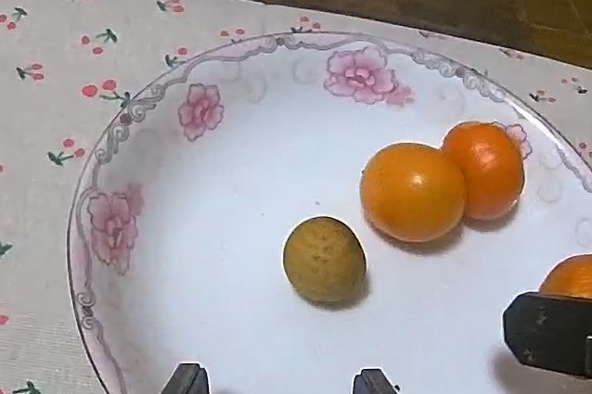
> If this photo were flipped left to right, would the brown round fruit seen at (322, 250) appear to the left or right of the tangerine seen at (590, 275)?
Right
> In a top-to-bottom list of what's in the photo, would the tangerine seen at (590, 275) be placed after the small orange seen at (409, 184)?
Yes
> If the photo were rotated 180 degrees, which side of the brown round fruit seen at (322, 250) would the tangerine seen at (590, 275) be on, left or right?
Left
